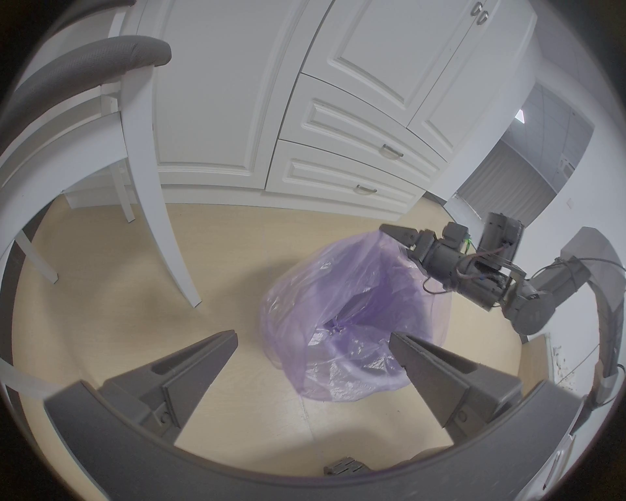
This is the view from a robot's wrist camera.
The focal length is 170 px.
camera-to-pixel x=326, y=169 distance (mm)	542
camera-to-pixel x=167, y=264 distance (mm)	196
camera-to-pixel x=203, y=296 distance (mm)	358
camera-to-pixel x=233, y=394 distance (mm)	259
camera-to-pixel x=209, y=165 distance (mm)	409
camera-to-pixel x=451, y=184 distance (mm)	1654
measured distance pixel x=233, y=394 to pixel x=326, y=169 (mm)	670
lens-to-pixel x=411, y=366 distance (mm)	67
